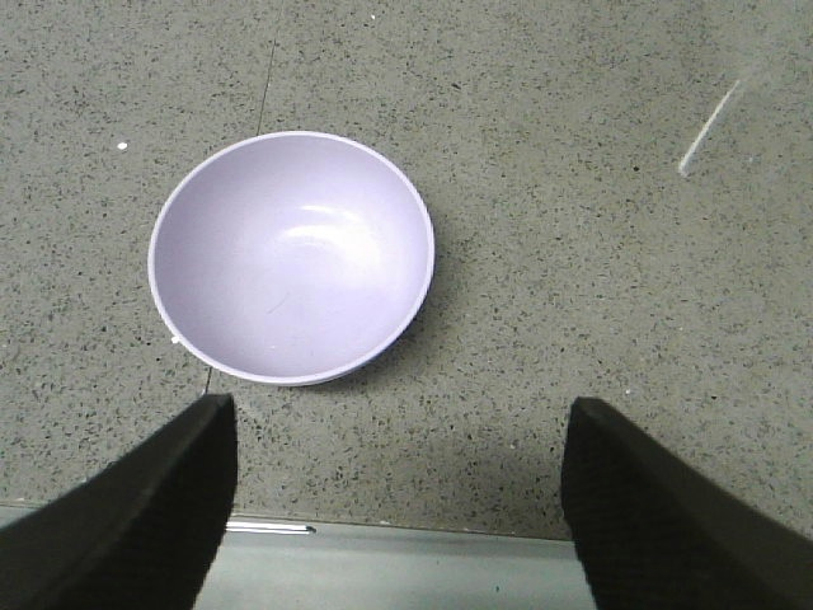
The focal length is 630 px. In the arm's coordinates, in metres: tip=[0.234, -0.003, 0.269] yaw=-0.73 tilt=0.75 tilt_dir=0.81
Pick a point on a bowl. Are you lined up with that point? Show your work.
Bowl: pixel (292, 261)
Spot straight below the gripper: (380, 498)
Error right in the image ~ -0.053 m
Error up in the image ~ 0.123 m
Image right, in the arm's axes = (cos(yaw), sin(yaw)) = (cos(-0.73), sin(-0.73)) = (0.745, -0.667)
Image up, in the arm's axes = (-sin(yaw), cos(yaw)) = (0.667, 0.745)
Move = error right * image right + error up * image up = -0.053 * (0.745, -0.667) + 0.123 * (0.667, 0.745) = (0.043, 0.127) m
Goal = tip + move = (0.234, -0.003) + (0.043, 0.127) = (0.277, 0.124) m
Length of the move = sqrt(0.043**2 + 0.127**2) = 0.134 m
Lined up (within 0.02 m)? 0.134 >= 0.02, so no
